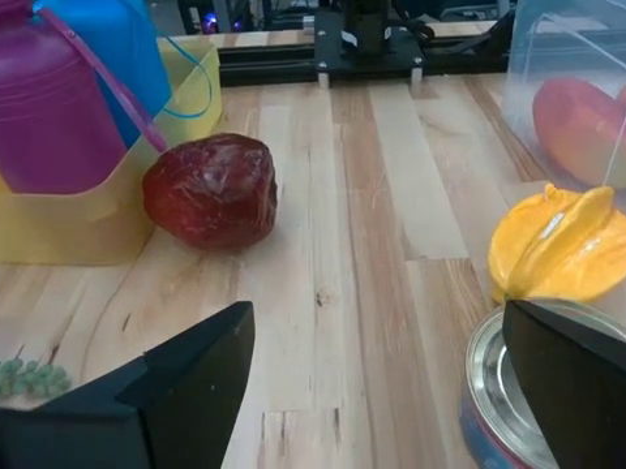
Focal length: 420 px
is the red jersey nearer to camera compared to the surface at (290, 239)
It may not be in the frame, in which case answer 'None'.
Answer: None
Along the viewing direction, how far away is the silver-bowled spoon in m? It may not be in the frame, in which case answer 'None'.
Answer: None
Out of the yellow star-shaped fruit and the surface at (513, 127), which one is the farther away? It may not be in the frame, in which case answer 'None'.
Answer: The surface at (513, 127).
